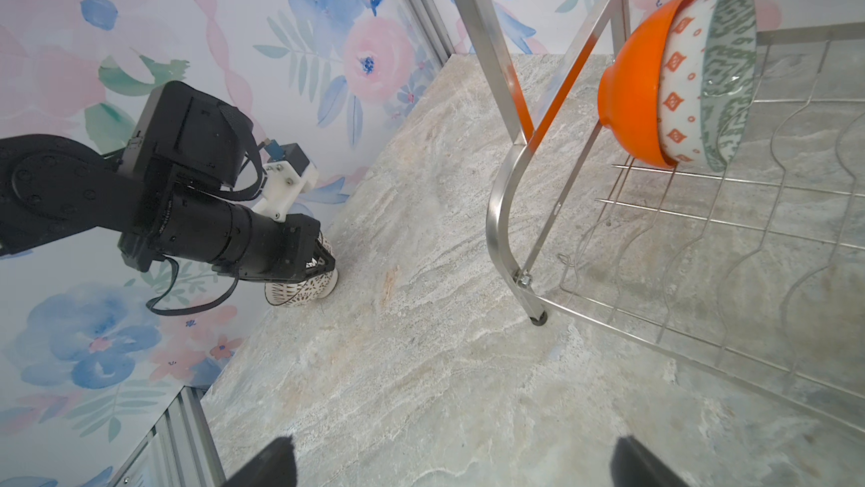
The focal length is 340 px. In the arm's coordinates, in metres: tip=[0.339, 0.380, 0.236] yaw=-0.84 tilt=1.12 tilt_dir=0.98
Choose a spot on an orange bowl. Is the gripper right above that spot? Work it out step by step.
Orange bowl: pixel (631, 80)
Spot straight below the gripper: (576, 486)
Error right in the image: about 0.105 m
Error up in the image: about 0.222 m
Image right, in the arm's axes = (cos(yaw), sin(yaw)) = (cos(-0.84), sin(-0.84)) = (0.667, -0.745)
Image up, in the arm's axes = (-sin(yaw), cos(yaw)) = (0.745, 0.667)
Move = error right * image right + error up * image up = 0.105 * (0.667, -0.745) + 0.222 * (0.745, 0.667) = (0.235, 0.070) m
Goal = tip + move = (0.339, 0.380) + (0.235, 0.070) = (0.574, 0.450) m
Distance to move = sqrt(0.235^2 + 0.070^2) = 0.245 m
Lined up (within 0.02 m)? 0.245 >= 0.02, so no
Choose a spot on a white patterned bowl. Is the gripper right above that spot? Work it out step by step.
White patterned bowl: pixel (697, 94)
Spot straight below the gripper: (576, 486)
Error right in the image: about 0.134 m
Error up in the image: about 0.186 m
Image right, in the arm's axes = (cos(yaw), sin(yaw)) = (cos(-0.84), sin(-0.84)) = (0.667, -0.745)
Image up, in the arm's axes = (-sin(yaw), cos(yaw)) = (0.745, 0.667)
Move = error right * image right + error up * image up = 0.134 * (0.667, -0.745) + 0.186 * (0.745, 0.667) = (0.228, 0.024) m
Goal = tip + move = (0.339, 0.380) + (0.228, 0.024) = (0.567, 0.404) m
Distance to move = sqrt(0.228^2 + 0.024^2) = 0.229 m
Lined up (within 0.02 m)? 0.229 >= 0.02, so no
